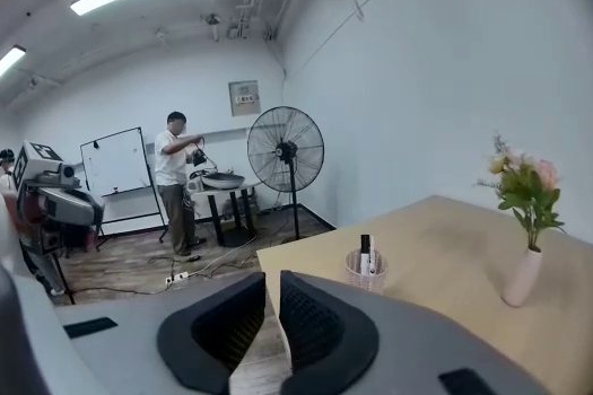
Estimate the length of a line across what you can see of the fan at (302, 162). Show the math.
Physical size ≈ 63.1 cm
Edges: (266, 185), (323, 149)
Size in the image = sqrt((323 - 266)^2 + (185 - 149)^2) = 67 px
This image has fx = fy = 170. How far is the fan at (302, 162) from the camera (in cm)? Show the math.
Distance = focal length * physical size / size in the image = 170 * 63.1 / 67 = 160.1 cm
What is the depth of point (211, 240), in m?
2.166
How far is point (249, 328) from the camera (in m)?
0.084
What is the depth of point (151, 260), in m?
1.770
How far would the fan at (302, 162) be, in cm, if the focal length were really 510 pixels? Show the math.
Distance = focal length * physical size / size in the image = 510 * 63.1 / 67 = 480.3 cm
